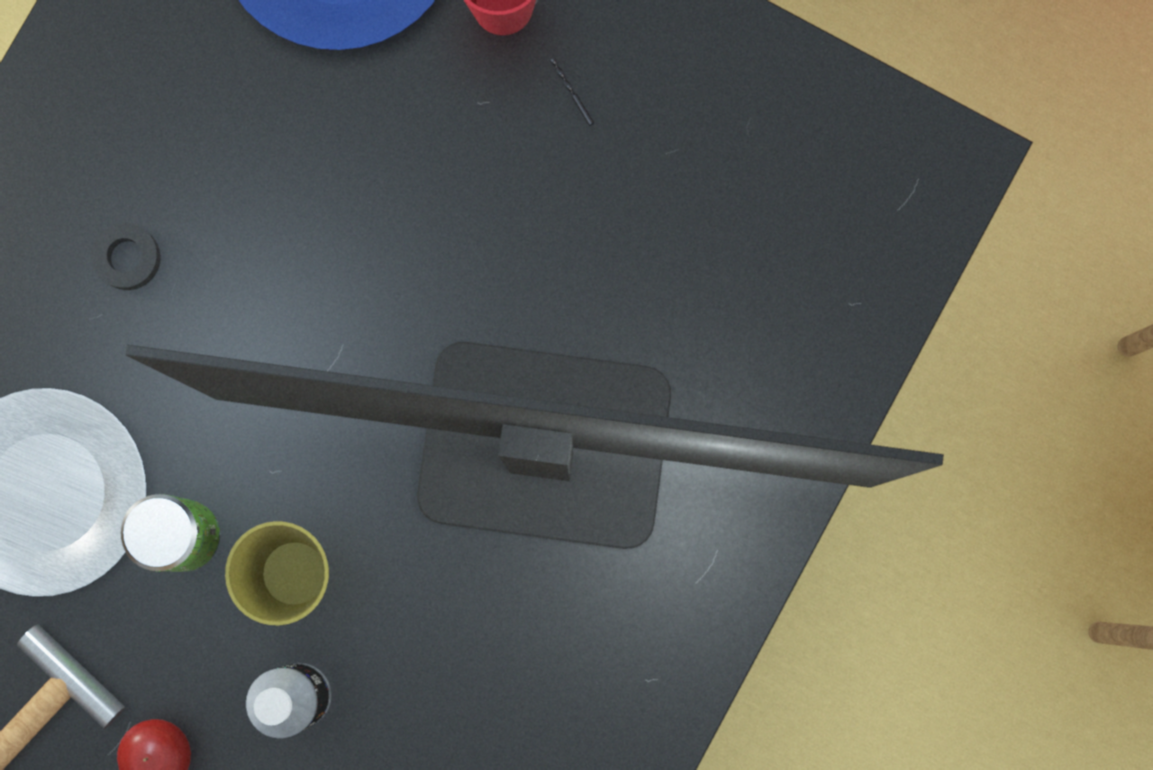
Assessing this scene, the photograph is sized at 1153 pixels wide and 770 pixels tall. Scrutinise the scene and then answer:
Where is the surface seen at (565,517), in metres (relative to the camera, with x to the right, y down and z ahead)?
(-0.010, 0.121, 1.857)

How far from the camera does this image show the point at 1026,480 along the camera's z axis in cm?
267.6

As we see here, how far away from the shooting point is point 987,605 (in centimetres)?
266.1

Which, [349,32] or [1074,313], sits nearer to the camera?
[349,32]

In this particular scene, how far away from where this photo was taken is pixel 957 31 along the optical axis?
2.734 metres

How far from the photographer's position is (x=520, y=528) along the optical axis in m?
1.856

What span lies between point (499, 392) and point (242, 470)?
24.8 centimetres

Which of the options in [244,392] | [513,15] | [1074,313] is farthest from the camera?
[1074,313]

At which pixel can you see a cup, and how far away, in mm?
(276,572), 1858 mm

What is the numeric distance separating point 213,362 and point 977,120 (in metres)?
0.820

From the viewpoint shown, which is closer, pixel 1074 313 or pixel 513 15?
pixel 513 15

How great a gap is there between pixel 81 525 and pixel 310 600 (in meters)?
0.223

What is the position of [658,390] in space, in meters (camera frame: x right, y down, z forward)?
(0.075, 0.005, 1.868)

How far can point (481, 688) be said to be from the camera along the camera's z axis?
72.92 inches

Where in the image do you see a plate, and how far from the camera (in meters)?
[62, 490], 1.866 meters

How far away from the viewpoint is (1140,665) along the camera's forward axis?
265.3cm

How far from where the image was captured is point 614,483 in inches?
73.21

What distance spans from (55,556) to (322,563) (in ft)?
0.802

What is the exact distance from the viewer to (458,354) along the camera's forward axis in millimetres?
1871
